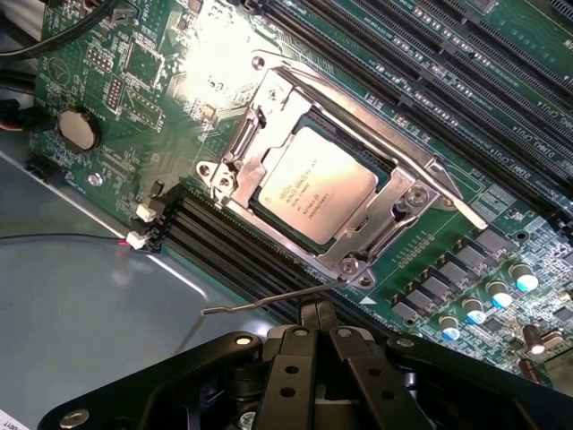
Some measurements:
Q: So how far away from us is the cpu seen at x=309, y=188 in this picture?
A) 42 cm B) 30 cm C) 21 cm D) 15 cm
A: D
Q: So how far away from us is the motherboard seen at x=135, y=80 in this picture?
A) 16 cm B) 8 cm C) 4 cm D) 32 cm
A: A
Q: Before I do anything, I need to know how wide the cpu seen at x=309, y=188 is.
A) 2 cm B) 4 cm C) 1 cm
A: B
